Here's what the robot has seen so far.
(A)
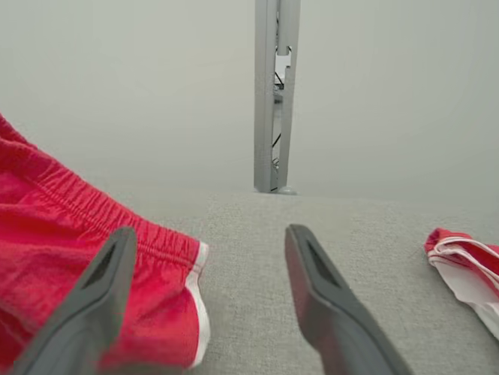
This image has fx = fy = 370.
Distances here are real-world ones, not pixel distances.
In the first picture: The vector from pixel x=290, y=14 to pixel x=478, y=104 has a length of 0.320 m.
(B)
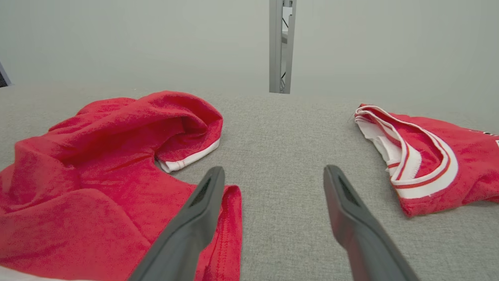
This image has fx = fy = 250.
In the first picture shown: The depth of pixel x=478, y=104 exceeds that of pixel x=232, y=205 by 0.193 m.
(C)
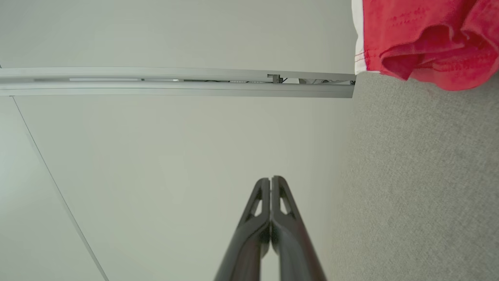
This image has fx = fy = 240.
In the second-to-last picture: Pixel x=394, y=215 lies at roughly 0.210 m from the camera.
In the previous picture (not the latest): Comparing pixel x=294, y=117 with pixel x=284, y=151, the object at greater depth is pixel x=294, y=117.
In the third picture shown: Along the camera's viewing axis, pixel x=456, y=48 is 0.112 m out.
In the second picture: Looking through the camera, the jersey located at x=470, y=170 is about 0.214 m away.
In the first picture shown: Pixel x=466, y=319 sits 0.262 m from the camera.
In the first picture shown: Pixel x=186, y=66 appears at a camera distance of 0.585 m.
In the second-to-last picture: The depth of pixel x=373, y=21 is 0.581 m.
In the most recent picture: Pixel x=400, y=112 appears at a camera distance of 0.228 m.
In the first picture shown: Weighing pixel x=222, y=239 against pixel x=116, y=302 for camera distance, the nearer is pixel x=116, y=302.
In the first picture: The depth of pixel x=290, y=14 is 0.535 m.
